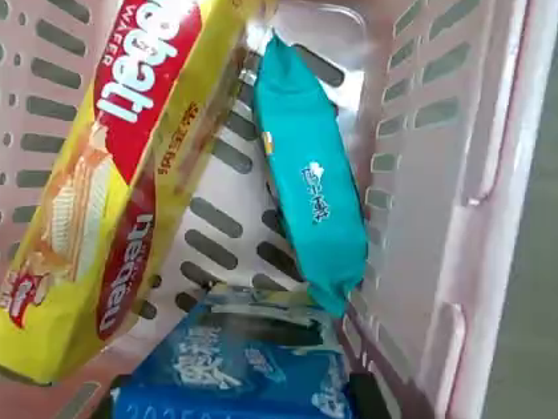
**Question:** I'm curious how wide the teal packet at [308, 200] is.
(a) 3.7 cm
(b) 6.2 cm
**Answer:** a

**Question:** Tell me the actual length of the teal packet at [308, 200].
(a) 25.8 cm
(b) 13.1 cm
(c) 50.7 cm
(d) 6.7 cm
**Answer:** b

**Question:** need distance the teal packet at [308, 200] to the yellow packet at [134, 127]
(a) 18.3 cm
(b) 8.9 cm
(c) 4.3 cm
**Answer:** b

